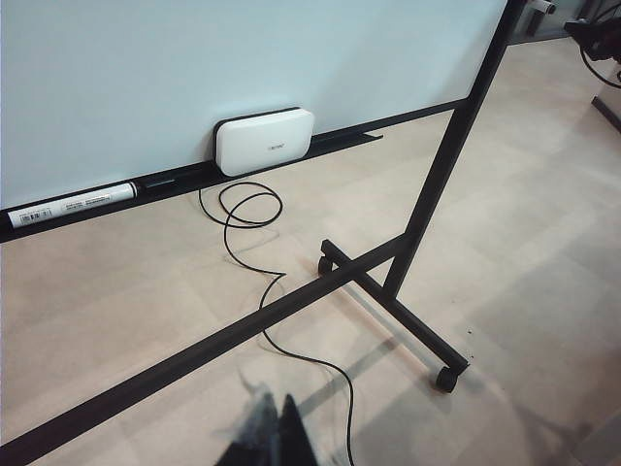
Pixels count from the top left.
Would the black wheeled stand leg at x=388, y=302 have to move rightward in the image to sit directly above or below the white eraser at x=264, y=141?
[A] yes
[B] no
B
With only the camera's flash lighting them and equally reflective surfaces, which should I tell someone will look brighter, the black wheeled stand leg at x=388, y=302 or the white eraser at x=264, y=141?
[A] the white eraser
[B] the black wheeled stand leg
A
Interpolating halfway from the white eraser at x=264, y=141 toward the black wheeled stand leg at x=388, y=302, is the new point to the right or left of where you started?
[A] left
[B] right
B
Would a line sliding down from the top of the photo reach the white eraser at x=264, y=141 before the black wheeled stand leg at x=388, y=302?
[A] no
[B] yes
B
